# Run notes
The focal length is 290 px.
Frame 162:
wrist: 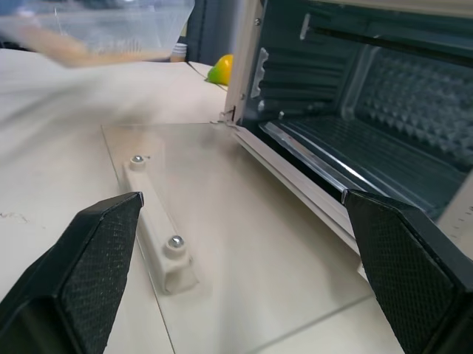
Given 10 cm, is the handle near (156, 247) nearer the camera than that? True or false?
false
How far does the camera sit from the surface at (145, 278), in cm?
20.1 cm
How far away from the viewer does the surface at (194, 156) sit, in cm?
34.8 cm
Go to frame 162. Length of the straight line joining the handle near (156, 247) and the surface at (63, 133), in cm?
23.6 cm
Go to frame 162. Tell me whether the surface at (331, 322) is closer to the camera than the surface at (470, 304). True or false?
false
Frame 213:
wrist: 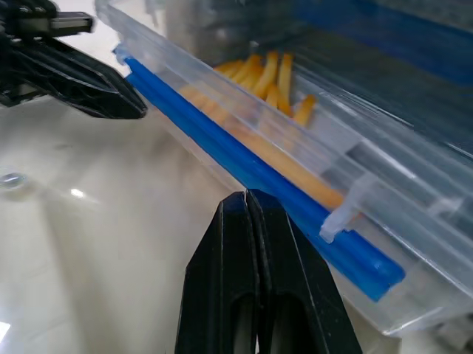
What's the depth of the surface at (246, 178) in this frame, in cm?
12.1 cm
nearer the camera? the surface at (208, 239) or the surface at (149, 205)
the surface at (208, 239)
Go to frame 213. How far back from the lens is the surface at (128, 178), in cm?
19.0 cm
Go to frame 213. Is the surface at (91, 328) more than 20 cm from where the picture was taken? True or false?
false
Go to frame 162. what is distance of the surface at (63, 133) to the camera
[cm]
34.5 cm
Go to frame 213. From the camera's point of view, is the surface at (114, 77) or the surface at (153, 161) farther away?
the surface at (153, 161)
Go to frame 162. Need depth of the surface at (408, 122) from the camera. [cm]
37.7 cm
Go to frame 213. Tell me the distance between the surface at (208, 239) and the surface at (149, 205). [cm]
11.9 cm
